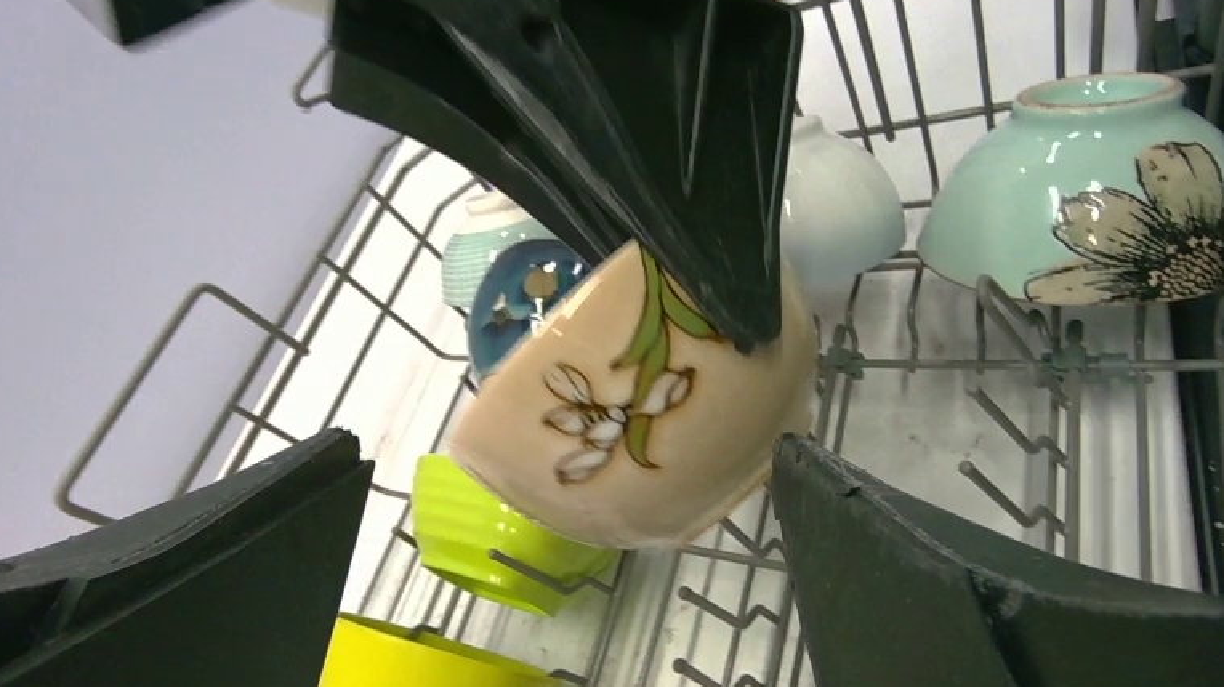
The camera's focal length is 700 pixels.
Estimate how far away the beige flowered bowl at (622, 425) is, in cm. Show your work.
Real size: about 6.5 cm
Opposite edges: (560, 304), (748, 492)
Apparent size = sqrt((748 - 560)^2 + (492 - 304)^2) = 266 px
Depth = focal length * real size / apparent size = 700 * 6.5 / 266 = 17.1 cm
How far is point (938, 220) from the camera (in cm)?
29.4
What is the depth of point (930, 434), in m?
0.349
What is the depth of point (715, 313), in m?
0.153
